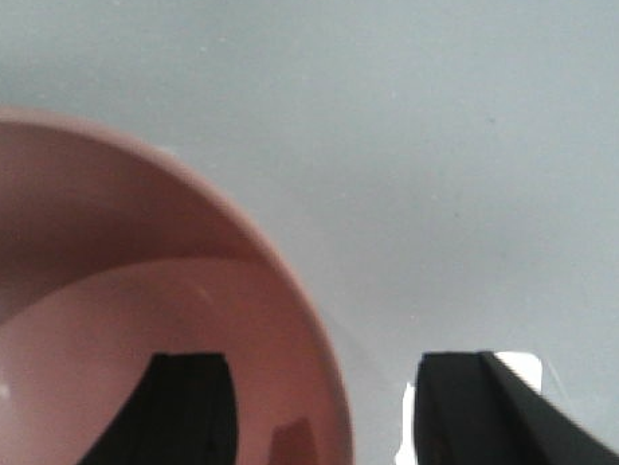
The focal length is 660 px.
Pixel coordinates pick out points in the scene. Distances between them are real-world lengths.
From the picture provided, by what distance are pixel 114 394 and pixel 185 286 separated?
0.123 feet

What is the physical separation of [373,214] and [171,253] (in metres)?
0.055

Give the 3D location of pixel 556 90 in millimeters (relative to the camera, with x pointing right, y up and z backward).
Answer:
(66, 38, -178)

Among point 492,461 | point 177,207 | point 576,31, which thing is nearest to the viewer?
point 492,461

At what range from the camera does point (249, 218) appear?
0.557ft

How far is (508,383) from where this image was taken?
98 mm

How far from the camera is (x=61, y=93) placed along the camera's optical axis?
18.6cm

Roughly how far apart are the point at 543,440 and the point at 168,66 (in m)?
0.141

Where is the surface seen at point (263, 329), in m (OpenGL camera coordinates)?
(-0.012, -0.025, -0.168)

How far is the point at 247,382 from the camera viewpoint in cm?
16.9

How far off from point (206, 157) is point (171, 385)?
8.5cm

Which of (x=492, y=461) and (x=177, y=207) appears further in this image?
(x=177, y=207)

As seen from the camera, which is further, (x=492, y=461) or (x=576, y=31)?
(x=576, y=31)

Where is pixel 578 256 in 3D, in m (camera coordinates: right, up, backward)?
(0.073, -0.006, -0.181)

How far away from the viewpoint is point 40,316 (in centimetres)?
18.2

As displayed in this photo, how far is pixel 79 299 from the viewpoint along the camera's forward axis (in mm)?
181

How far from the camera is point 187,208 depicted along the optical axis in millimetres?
157

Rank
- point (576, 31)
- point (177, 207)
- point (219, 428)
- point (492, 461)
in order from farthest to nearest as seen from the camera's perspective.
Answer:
point (576, 31), point (177, 207), point (219, 428), point (492, 461)

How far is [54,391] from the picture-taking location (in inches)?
7.22

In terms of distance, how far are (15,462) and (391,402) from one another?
0.104 metres

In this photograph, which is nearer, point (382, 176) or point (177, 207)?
point (177, 207)

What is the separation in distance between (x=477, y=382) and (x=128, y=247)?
10.0 centimetres

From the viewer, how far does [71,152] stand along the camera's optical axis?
5.44 inches
